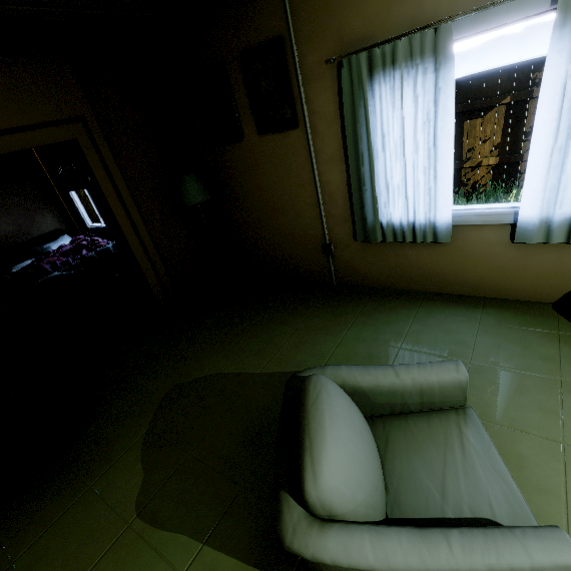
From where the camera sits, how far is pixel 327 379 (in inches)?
54.1

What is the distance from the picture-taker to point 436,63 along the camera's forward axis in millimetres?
2312

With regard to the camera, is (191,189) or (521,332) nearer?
(521,332)

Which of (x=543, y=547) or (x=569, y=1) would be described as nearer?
(x=543, y=547)

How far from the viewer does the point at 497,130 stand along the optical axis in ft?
20.4

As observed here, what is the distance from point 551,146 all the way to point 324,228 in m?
1.90

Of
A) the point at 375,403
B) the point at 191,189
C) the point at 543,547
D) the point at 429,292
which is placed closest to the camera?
the point at 543,547

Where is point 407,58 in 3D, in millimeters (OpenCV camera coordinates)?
(865, -1610, 2388)

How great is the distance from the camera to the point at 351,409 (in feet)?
4.18

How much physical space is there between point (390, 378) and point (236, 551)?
120 centimetres

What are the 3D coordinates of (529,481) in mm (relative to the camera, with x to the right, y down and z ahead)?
(1232, 993, 1612)

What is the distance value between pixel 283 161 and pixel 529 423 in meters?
2.94

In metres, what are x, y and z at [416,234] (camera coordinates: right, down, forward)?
(1.18, -0.45, 2.96)

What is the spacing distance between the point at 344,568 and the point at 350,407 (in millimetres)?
508

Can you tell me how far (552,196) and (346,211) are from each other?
1.59m

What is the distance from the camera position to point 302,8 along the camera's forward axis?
2619 mm

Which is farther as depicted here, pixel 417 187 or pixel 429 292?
pixel 429 292

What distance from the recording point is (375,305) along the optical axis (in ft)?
10.7

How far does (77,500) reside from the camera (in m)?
2.04

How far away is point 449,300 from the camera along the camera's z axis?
3058 millimetres

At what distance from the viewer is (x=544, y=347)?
7.66 ft

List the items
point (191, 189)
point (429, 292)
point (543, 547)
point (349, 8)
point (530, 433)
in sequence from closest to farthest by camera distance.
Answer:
point (543, 547) → point (530, 433) → point (349, 8) → point (429, 292) → point (191, 189)

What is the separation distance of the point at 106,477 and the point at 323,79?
11.5 ft
